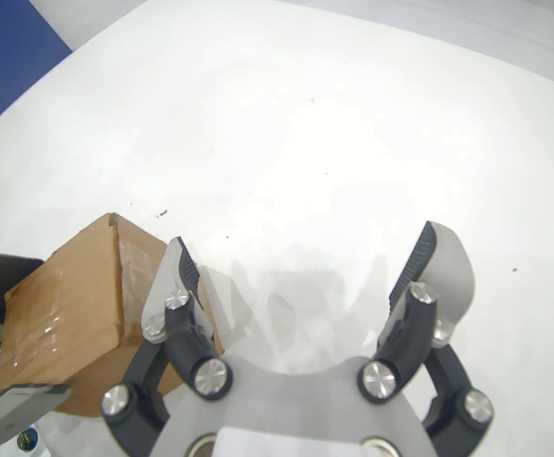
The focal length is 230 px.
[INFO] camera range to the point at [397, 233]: 18.5 cm
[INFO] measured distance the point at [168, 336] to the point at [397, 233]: 18.0 cm
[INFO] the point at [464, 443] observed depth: 5.1 cm
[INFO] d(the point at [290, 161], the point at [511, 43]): 194.3 cm
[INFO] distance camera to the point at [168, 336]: 7.7 cm
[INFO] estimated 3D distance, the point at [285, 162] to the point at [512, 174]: 21.2 cm
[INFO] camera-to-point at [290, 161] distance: 23.4 cm
